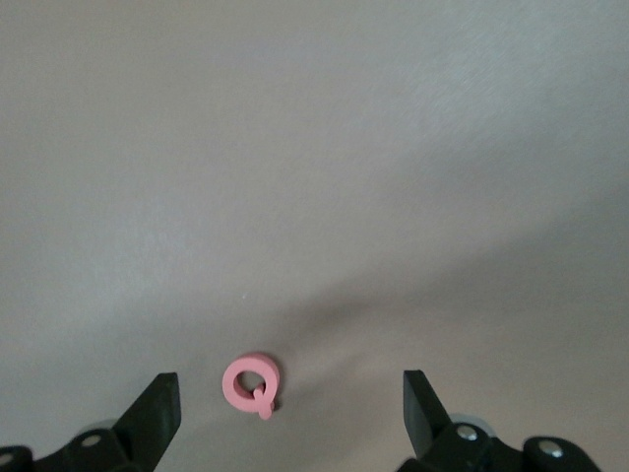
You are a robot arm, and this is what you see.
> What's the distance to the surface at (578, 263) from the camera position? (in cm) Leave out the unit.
21.5
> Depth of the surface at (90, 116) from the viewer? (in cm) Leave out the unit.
22.2
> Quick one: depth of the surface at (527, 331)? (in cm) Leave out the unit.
21.9
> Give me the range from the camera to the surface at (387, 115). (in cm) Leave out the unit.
21.4
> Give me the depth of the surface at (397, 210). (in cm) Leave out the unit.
21.8
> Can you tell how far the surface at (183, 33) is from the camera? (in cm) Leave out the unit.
21.7
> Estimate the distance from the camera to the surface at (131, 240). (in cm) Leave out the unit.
22.7
